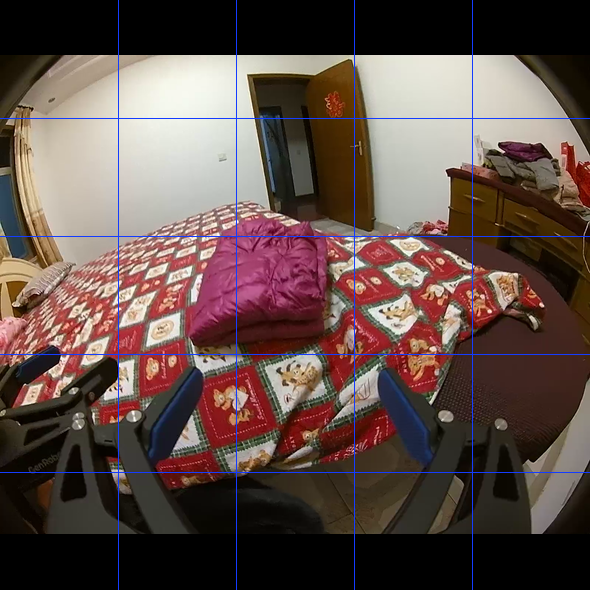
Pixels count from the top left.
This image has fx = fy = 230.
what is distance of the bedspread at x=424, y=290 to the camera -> 12.6in
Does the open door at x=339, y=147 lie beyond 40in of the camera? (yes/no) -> yes
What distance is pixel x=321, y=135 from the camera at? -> 85.1in
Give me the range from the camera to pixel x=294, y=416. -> 10.1in
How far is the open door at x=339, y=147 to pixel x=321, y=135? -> 15.2in
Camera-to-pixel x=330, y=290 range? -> 15.2in
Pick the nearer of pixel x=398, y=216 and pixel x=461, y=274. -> pixel x=461, y=274
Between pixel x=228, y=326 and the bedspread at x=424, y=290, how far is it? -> 12.2in
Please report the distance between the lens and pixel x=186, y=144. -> 67.5in
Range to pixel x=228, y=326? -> 12.2in
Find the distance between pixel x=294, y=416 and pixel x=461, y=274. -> 15.8in
